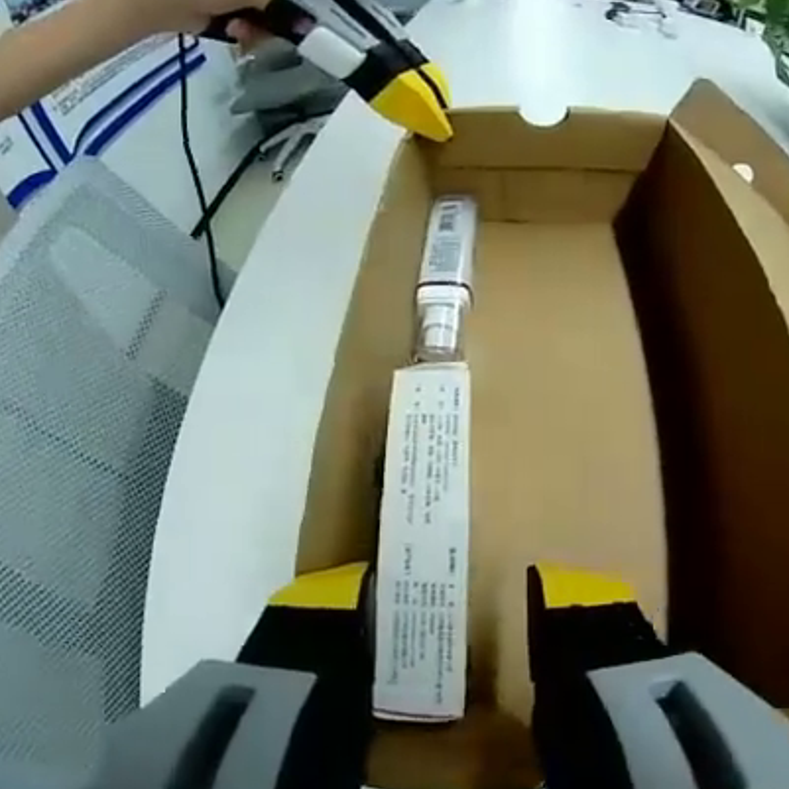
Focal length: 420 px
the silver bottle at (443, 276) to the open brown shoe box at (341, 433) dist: 11.3 centimetres
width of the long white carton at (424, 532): 2.5 centimetres
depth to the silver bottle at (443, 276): 21.0 centimetres
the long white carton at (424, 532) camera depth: 11.5 centimetres
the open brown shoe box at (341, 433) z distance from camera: 13.0 centimetres
